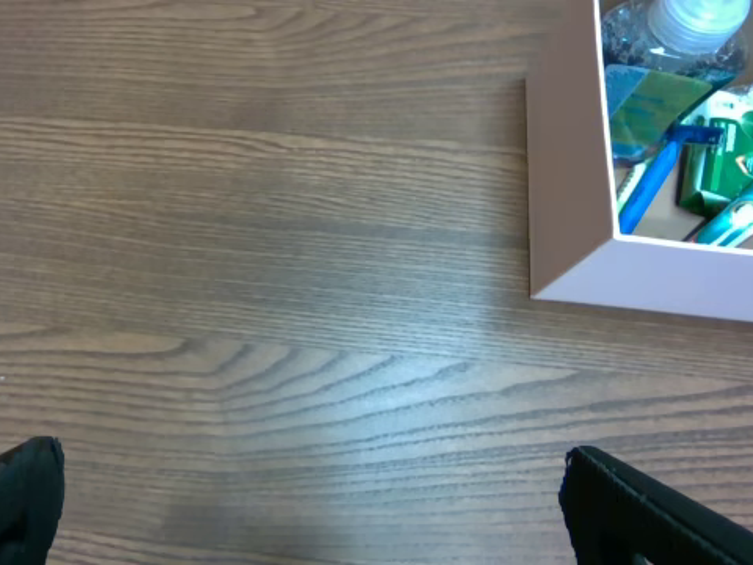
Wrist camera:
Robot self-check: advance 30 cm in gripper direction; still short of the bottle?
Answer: no
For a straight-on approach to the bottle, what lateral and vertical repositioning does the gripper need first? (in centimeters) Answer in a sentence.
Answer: To center the bottle on the tool axis, the gripper moves 18.6 cm right and 7.1 cm up.
